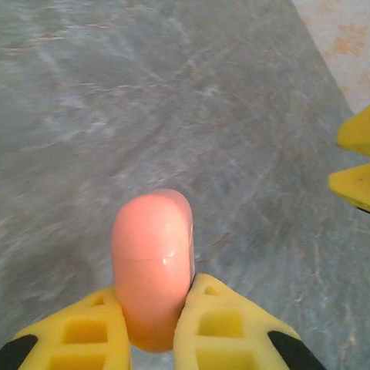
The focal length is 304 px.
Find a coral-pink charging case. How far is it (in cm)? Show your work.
Location: (152, 255)
Edge pixels: (150, 193), (157, 351)
Span in the image = sqrt((157 - 150)**2 + (351 - 193)**2) = 158 px
Real span ~ 4.1 cm
Depth = focal length * real span / span in the image = 304 * 4.1 / 158 = 7.9 cm
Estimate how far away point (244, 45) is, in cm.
34.3
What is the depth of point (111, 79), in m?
0.21
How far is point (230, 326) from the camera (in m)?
0.07
